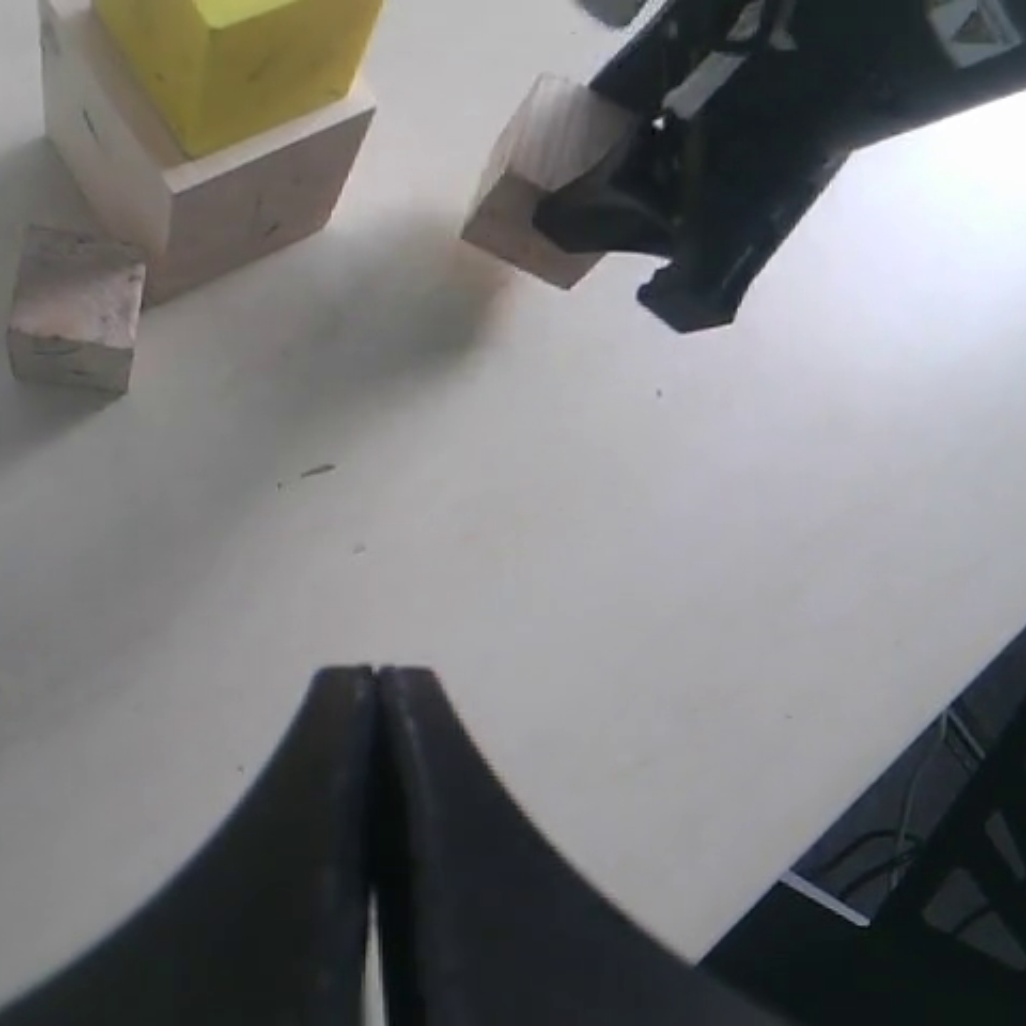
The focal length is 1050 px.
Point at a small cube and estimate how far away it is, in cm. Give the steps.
Location: (82, 283)
Endpoints: (64, 385), (87, 237)
Apparent size = √((87 - 64)² + (385 - 237)²) = 150 px
Actual size ≈ 5.2 cm
Distance from the camera = focal length · actual size / apparent size = 1050 · 5.2 / 150 = 36.4 cm
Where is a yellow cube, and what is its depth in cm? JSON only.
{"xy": [229, 69], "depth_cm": 28.8}
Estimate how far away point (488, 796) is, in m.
0.09
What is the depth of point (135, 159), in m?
0.33
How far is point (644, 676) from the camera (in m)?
0.40
